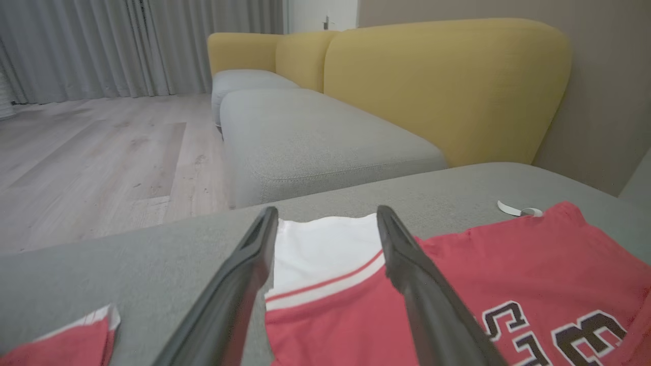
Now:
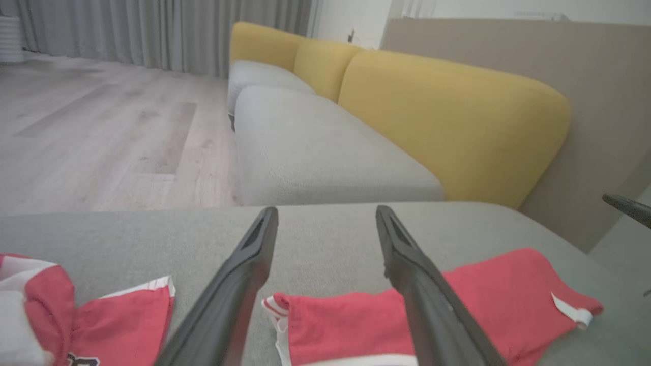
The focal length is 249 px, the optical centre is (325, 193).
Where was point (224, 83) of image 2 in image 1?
[208, 97]
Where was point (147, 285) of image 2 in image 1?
[84, 320]
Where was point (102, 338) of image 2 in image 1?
out of view
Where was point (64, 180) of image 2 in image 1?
[61, 221]
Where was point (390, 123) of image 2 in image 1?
[378, 100]
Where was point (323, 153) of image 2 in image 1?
[307, 142]
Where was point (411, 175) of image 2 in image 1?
[406, 148]
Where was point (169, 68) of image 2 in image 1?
[155, 94]
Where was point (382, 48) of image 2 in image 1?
[359, 26]
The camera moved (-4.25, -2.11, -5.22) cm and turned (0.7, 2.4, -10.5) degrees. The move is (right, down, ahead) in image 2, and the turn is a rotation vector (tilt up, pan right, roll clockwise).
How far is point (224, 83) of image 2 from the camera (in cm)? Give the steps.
In image 1: (208, 97)
Lens distortion: small
Corrected for the turn = (208, 97) rotated by (-0.7, -2.4, 10.5) degrees = (215, 78)
Shift in x = 215 − 224 = -9 px, too small to triangulate
Depth by eye ≈ 283.0 cm
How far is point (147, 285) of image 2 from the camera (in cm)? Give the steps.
In image 1: (84, 320)
Lens distortion: too large to triangulate
Depth by eye ≈ 22.1 cm
